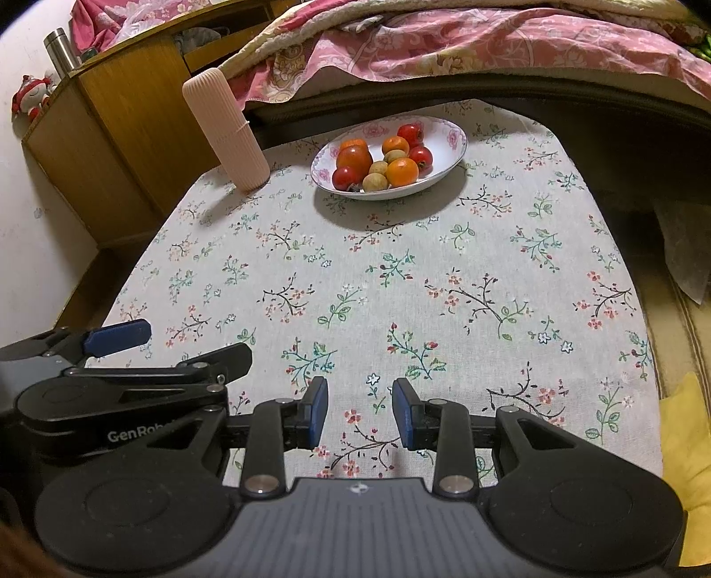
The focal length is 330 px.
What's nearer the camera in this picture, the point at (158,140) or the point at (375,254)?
From the camera's viewpoint, the closer of the point at (158,140) and the point at (375,254) is the point at (375,254).
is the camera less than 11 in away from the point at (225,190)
no
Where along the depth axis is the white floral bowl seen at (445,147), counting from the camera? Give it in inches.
Looking through the camera, the white floral bowl seen at (445,147) is about 13.7 in away.
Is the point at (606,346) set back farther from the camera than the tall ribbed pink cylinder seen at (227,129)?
no
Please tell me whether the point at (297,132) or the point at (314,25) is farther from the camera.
Out of the point at (297,132) and the point at (314,25), the one further from the camera is the point at (297,132).
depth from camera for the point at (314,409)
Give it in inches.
The camera sees the point at (314,409) at a depth of 4.0 in.
